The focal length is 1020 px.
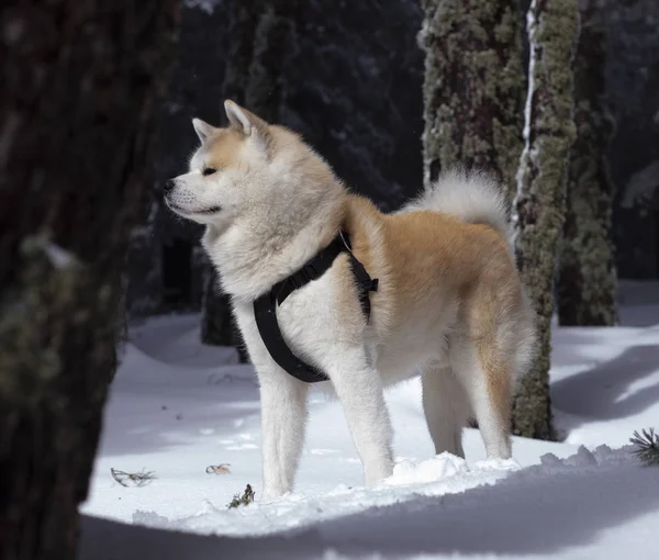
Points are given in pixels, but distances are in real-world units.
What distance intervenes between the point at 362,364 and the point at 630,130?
16.9 m

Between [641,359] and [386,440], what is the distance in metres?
4.80

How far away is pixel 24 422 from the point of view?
156 centimetres

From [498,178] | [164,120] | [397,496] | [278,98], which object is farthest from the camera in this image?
[164,120]

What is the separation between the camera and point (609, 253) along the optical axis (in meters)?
12.2

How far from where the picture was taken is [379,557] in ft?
6.78

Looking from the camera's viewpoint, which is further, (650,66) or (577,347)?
(650,66)

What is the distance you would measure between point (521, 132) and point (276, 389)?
11.8 feet

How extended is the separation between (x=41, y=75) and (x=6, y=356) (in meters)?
0.43

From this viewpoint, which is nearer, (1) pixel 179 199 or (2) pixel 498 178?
(1) pixel 179 199

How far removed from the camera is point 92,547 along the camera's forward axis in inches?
81.5

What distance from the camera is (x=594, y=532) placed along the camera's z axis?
2.39m

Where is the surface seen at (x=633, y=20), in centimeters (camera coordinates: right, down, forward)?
(521, -445, 1741)

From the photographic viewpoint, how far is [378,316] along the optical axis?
4238mm

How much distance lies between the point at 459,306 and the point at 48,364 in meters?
3.44

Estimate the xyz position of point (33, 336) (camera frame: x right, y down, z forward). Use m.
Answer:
(-0.45, 0.09, 1.55)

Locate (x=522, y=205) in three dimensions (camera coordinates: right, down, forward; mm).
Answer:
(1380, -531, 7270)

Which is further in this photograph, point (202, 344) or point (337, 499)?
point (202, 344)

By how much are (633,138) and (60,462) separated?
19.6 meters

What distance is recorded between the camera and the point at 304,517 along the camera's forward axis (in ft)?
8.65

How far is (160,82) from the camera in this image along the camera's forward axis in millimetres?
1782

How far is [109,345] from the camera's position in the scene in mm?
1771

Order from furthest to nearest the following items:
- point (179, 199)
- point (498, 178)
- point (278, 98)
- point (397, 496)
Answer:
point (278, 98) > point (498, 178) > point (179, 199) > point (397, 496)
